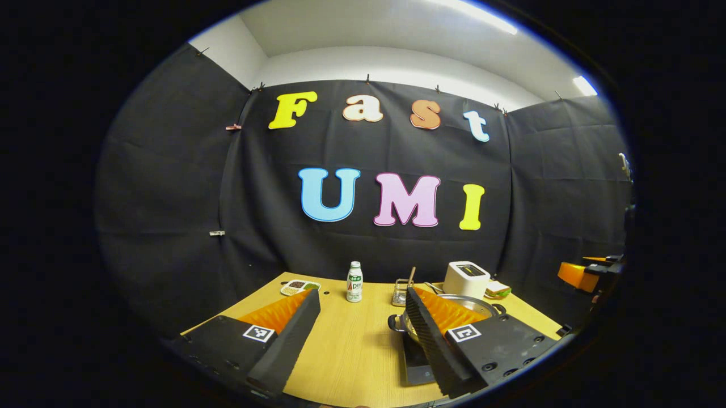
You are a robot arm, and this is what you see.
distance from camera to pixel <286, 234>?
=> Roughly 909 mm from the viewpoint.
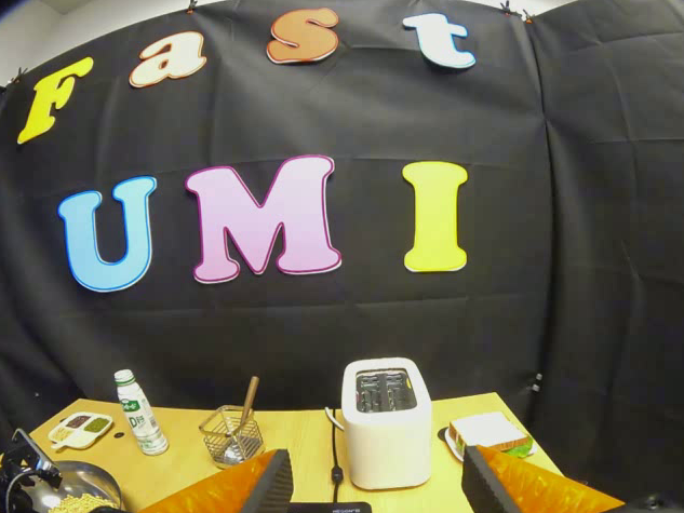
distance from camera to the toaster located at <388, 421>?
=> Roughly 372 mm from the viewpoint.
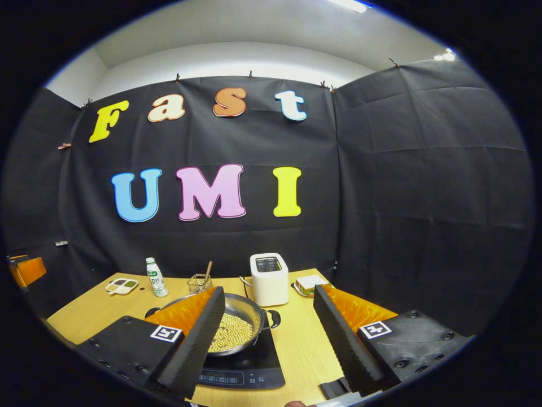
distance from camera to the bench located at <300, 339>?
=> Roughly 358 mm from the viewpoint.
